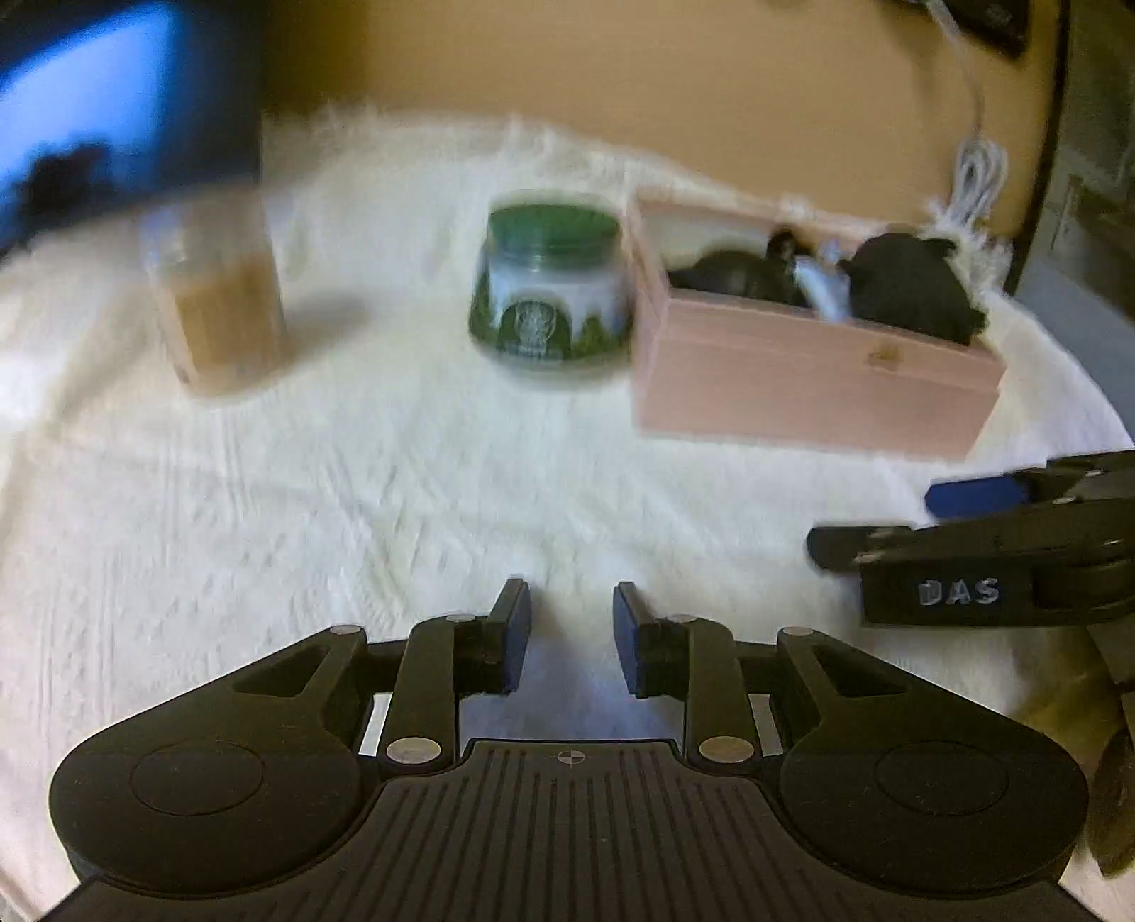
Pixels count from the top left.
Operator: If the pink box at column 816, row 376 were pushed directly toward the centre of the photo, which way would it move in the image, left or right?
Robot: Left
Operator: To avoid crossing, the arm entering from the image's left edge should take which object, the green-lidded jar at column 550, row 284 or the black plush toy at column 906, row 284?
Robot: The green-lidded jar
